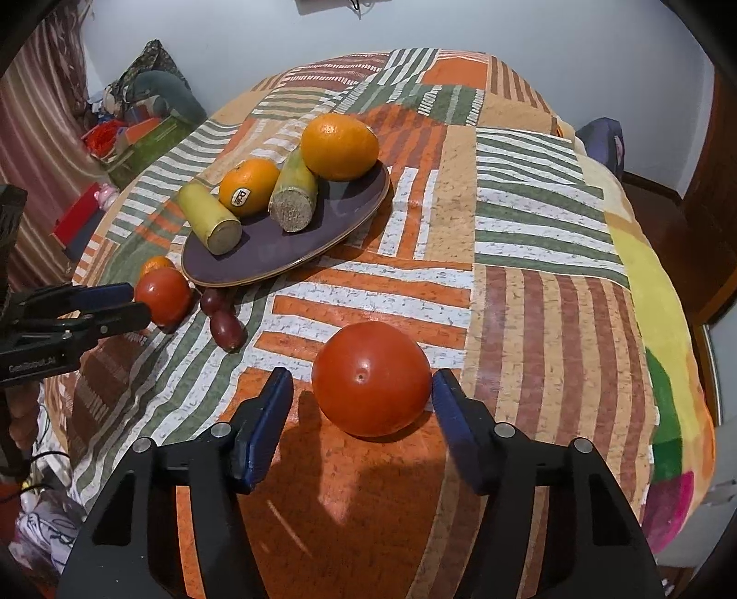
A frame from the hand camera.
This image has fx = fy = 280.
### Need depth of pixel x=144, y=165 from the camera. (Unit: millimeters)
1019 millimeters

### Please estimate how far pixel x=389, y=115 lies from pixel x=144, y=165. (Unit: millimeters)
1427 millimeters

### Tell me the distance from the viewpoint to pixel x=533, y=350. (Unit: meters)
0.129 meters

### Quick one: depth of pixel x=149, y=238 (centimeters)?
27.8 centimeters

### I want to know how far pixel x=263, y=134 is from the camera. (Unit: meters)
0.396 meters

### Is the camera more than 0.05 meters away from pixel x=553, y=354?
yes

